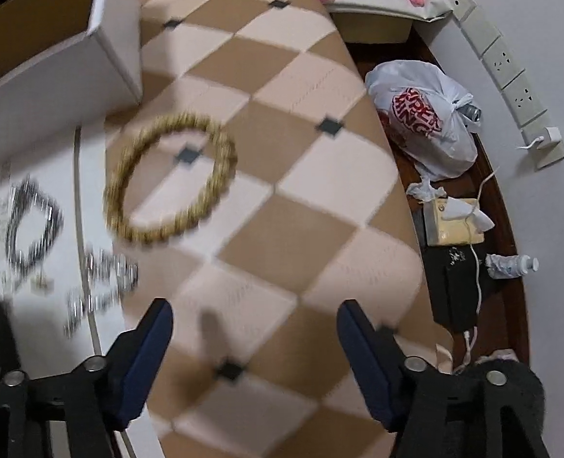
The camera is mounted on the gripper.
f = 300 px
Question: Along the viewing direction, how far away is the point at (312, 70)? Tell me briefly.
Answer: It's 17.5 centimetres away.

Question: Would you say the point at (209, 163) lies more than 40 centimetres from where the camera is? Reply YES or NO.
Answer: NO

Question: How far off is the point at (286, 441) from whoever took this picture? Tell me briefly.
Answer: Depth: 13.8 centimetres.

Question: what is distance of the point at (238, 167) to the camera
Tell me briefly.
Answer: 16.1 centimetres, roughly.

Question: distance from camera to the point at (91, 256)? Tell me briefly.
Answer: About 14.8 centimetres.

